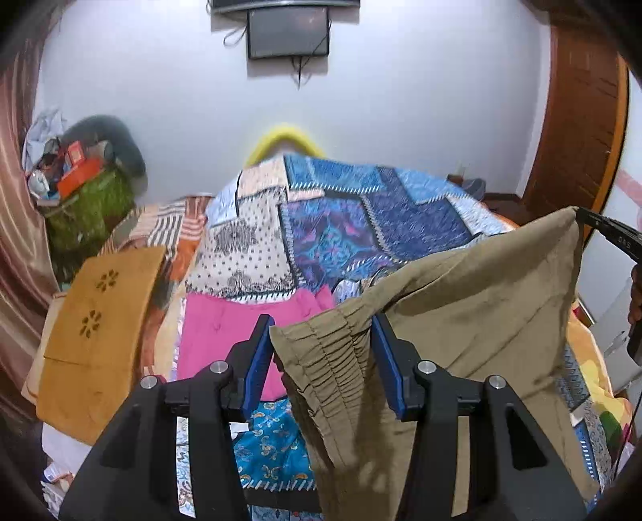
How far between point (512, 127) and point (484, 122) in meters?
0.37

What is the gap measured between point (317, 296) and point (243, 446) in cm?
25.2

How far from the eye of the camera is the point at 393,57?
100.6 cm

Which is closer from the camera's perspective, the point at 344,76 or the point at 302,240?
the point at 302,240

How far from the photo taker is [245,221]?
528 millimetres

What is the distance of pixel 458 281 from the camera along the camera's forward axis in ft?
0.42

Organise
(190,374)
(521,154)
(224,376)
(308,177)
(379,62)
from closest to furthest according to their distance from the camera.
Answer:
(224,376) < (190,374) < (308,177) < (379,62) < (521,154)

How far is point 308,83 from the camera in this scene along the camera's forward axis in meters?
1.07

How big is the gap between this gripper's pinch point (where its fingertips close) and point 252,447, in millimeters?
234

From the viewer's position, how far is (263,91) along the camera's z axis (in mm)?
1054

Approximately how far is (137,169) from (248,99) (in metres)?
0.76

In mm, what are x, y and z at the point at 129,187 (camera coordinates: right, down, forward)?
(-1176, -431, 1119)

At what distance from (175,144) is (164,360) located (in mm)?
1283

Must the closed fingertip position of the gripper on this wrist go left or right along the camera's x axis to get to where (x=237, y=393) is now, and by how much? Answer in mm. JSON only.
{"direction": "left", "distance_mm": 26}

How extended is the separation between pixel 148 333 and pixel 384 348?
49.6cm

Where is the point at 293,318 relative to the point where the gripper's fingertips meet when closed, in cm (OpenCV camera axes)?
(-4.5, 5.9, 24.3)

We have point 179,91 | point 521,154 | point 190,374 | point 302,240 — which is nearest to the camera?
point 190,374

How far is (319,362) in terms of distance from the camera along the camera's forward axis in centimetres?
11.0

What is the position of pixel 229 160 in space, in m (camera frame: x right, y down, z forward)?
(-0.532, -0.558, 1.263)

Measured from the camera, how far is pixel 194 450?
1.61 inches

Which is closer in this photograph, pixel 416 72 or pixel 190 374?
pixel 190 374

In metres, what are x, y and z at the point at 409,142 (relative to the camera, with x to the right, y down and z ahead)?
(0.560, -0.745, 1.398)

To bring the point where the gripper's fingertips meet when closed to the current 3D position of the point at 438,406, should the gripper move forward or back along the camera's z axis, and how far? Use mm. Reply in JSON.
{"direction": "back", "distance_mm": 74}

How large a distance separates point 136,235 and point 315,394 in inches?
31.38

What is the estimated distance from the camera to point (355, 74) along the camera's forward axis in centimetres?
106.5

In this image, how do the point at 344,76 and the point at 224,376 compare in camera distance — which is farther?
the point at 344,76

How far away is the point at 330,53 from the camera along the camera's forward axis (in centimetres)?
96.3
